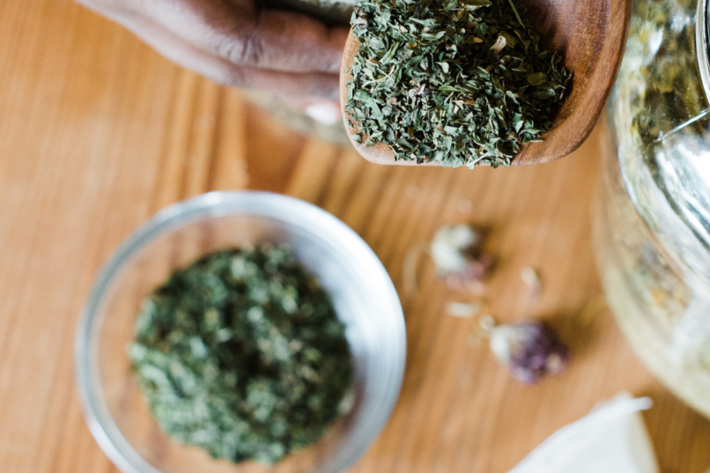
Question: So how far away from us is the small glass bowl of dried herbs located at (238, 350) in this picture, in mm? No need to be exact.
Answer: 410 millimetres

